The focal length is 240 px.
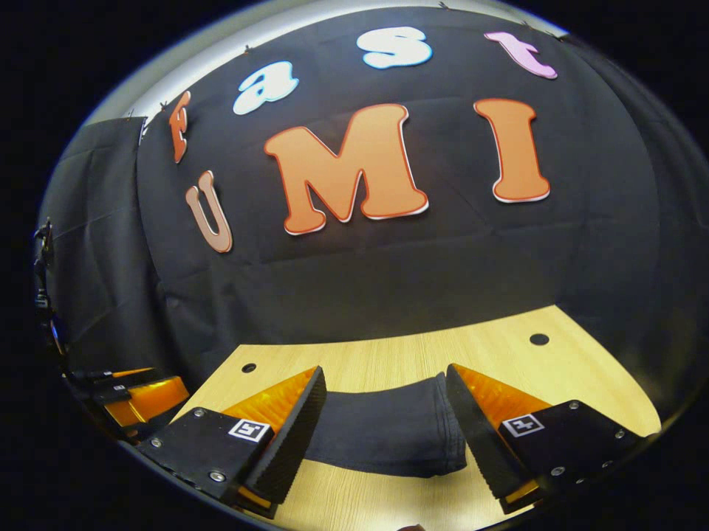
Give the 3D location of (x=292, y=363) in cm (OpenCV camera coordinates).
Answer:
(-19.7, 33.4, 65.4)

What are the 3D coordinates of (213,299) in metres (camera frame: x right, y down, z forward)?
(-0.532, 0.136, 0.772)

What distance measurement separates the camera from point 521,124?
360mm

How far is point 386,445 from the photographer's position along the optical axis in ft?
0.897

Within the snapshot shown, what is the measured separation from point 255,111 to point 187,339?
37.48 inches

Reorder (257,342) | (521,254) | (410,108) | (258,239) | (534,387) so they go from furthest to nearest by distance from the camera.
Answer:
1. (257,342)
2. (258,239)
3. (521,254)
4. (410,108)
5. (534,387)

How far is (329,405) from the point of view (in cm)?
43.4

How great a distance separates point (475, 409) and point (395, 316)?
57.6cm

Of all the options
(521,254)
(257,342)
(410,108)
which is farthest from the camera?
(257,342)

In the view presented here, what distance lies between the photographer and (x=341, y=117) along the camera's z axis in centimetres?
46.4

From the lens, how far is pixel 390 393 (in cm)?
42.6

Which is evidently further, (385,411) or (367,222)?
(367,222)

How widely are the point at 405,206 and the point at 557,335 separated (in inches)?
20.87

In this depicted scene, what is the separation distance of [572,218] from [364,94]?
2.093ft

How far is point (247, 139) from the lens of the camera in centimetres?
54.4

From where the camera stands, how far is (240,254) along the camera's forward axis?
0.693 m

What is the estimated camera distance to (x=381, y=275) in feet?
1.979

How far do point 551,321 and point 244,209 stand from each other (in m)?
0.935

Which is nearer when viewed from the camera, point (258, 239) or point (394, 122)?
point (394, 122)

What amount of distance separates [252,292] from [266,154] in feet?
1.598

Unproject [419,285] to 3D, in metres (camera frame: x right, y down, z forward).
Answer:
(0.165, 0.059, 0.593)

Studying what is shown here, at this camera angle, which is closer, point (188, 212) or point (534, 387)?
point (534, 387)

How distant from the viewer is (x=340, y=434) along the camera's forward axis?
32.1cm
